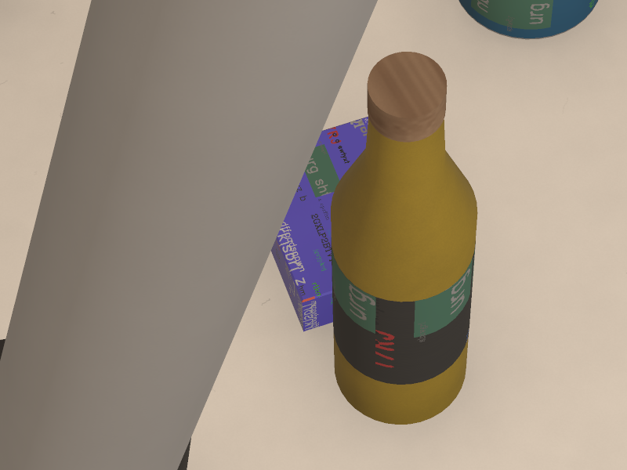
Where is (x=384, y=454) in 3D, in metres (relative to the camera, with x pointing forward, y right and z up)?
(1.146, 0.032, -0.098)

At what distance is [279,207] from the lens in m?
0.757

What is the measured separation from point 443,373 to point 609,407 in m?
0.085

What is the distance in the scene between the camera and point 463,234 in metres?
1.036

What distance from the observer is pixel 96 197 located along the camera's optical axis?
744 millimetres

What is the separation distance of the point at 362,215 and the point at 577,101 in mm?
247

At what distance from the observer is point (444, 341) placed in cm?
109.6

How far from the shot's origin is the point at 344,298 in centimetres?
107.8

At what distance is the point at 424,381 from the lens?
44.05 inches

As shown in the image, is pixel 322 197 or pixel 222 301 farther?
pixel 322 197

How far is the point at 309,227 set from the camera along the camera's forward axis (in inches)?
46.11

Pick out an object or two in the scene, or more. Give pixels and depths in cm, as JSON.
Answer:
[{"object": "bottle", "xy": [403, 252], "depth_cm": 102.6}]

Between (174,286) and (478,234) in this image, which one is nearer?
(174,286)

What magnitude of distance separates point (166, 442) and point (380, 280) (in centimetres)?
18.1

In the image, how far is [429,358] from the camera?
1.102 metres

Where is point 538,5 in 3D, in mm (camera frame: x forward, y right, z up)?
(1227, 107, 110)

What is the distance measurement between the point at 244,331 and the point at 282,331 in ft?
0.058

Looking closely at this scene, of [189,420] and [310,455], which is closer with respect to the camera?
[189,420]
